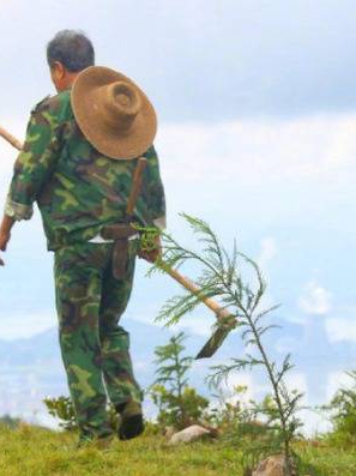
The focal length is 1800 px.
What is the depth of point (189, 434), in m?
14.100
